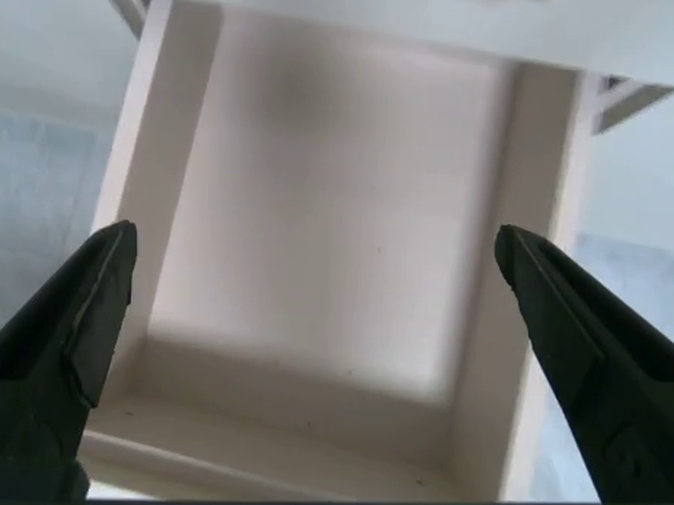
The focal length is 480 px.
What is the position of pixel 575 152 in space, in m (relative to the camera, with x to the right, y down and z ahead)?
(0.171, -0.073, 0.364)

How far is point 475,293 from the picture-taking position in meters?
0.486

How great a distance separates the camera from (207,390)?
1.538 feet

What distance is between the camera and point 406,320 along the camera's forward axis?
0.496 m

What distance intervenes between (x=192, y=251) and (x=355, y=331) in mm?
185

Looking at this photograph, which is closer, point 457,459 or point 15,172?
point 457,459

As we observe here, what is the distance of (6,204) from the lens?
84.5 centimetres

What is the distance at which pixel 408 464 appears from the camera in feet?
1.521

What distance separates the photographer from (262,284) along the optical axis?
0.487m

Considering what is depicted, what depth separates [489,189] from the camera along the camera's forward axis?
487mm

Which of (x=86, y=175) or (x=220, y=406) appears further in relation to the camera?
(x=86, y=175)

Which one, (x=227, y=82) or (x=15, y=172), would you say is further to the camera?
(x=15, y=172)

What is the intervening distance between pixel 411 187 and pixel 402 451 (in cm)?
26.1

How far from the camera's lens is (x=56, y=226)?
84.6 centimetres

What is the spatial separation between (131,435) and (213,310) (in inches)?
5.88

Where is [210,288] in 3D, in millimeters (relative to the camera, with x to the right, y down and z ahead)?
(-130, 38, 479)

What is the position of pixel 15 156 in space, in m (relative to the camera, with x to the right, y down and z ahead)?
(-0.615, -0.184, 0.847)

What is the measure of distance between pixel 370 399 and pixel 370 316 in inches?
3.22

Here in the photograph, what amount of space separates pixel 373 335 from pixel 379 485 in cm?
14.3

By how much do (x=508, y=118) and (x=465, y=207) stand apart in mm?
92

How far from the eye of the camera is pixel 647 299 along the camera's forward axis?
85.2 centimetres
